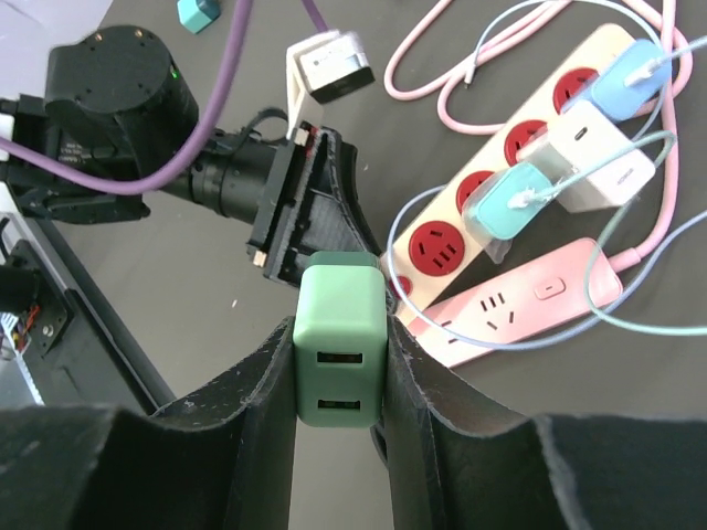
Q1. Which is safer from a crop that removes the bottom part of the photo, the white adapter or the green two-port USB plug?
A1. the white adapter

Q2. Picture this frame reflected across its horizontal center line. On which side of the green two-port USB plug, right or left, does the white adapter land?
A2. right

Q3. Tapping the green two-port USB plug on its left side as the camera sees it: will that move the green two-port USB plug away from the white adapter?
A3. no

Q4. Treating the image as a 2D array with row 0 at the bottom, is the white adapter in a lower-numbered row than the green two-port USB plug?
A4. no

